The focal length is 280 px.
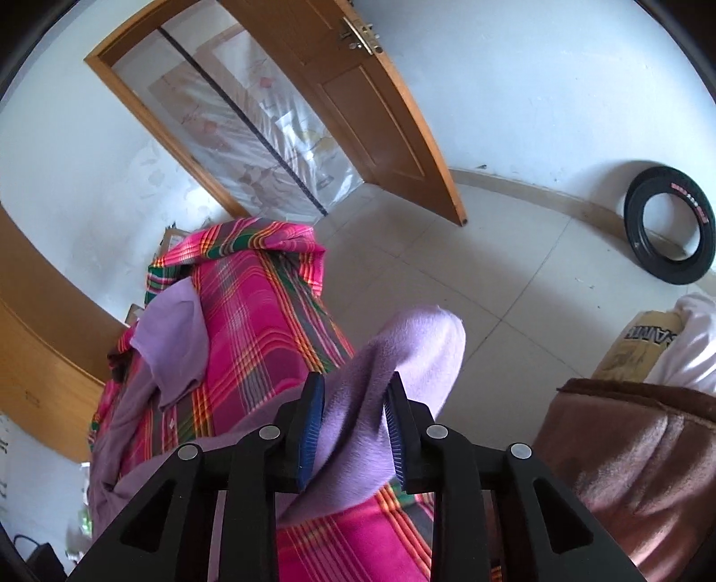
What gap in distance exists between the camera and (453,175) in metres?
1.298

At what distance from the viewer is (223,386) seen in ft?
0.699

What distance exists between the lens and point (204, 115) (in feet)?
3.853

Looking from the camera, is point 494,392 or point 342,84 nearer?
point 494,392

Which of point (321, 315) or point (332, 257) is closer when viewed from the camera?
point (321, 315)

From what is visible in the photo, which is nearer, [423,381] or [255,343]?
[423,381]

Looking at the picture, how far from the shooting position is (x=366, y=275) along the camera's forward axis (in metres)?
1.296

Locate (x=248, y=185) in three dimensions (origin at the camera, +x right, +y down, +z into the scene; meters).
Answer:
(-0.687, -0.778, 1.536)

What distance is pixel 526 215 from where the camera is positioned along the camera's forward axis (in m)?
0.968

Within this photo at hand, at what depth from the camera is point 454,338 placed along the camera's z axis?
136 mm

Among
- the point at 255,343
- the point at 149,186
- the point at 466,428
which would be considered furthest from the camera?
the point at 149,186

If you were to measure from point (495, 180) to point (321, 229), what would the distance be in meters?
1.150

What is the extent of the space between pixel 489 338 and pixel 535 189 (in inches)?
27.43

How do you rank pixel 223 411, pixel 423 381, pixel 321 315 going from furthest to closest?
pixel 321 315 > pixel 223 411 > pixel 423 381

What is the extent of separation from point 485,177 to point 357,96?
70.5 centimetres

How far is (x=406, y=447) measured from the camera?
0.076 metres

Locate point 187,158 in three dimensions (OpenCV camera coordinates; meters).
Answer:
(-0.864, -0.761, 1.065)

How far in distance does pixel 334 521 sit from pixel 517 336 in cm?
82.9

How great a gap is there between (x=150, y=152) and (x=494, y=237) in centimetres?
168.7

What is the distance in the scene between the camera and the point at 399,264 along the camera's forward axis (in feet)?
4.006

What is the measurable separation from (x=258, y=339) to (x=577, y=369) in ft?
2.696

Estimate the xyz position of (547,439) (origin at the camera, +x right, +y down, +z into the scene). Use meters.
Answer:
(0.268, 0.185, 0.287)

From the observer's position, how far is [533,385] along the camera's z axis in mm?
653
